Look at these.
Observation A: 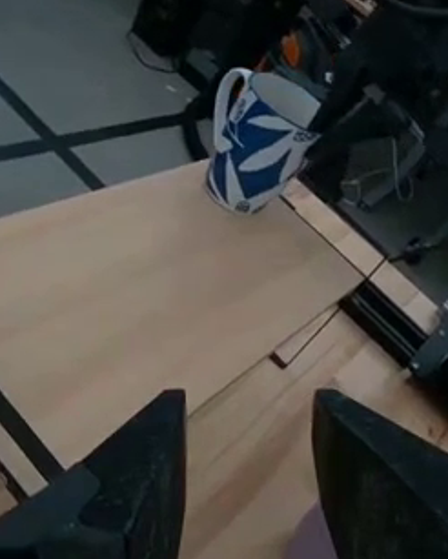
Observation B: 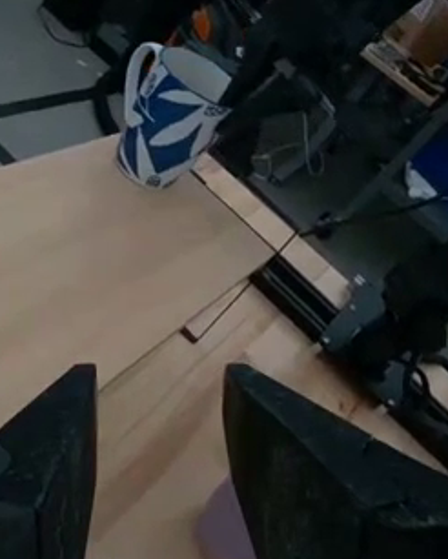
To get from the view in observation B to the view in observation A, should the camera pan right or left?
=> left
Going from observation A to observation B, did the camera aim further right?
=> yes
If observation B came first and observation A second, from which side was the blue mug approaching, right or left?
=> left
